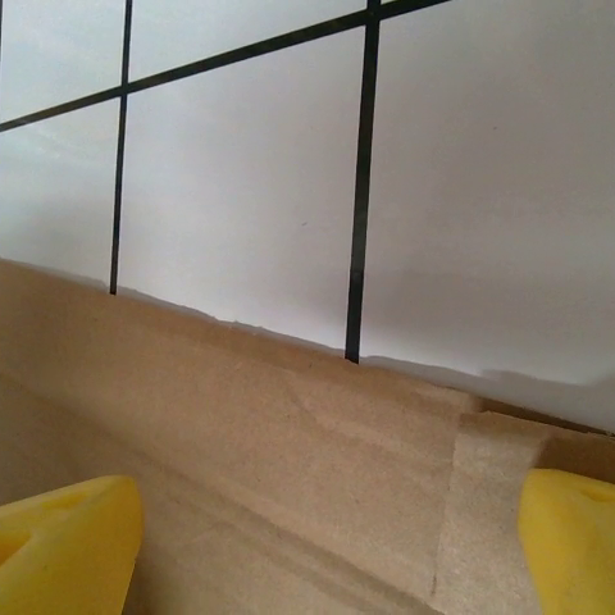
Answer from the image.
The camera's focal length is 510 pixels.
The approach-axis offset between the TCP and the cardboard near (x=311, y=481) is 29mm.
